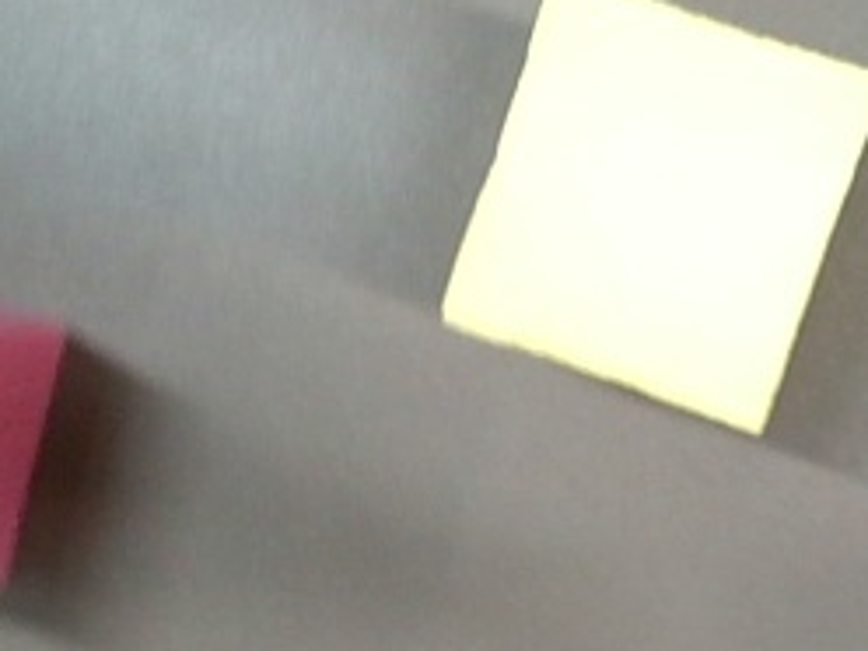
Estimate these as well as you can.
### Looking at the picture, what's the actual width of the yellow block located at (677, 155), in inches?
2.3

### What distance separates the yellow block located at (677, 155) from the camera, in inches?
9.1

